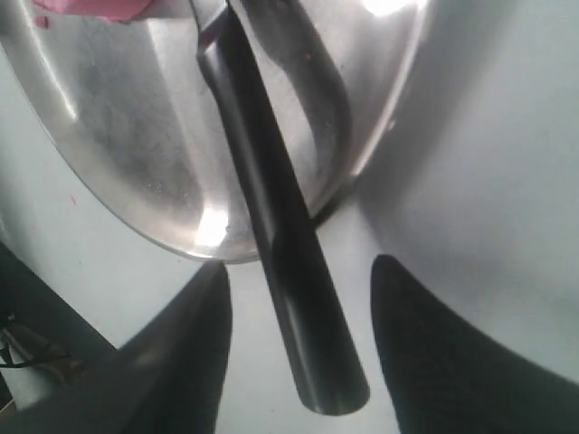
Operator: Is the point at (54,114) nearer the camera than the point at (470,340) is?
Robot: no
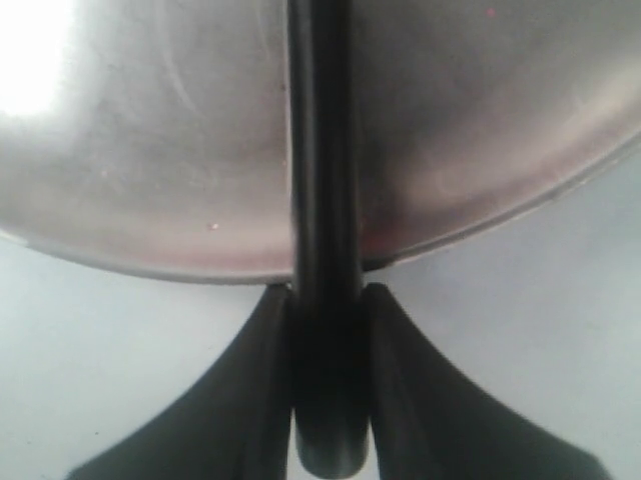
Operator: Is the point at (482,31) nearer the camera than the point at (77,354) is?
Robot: yes
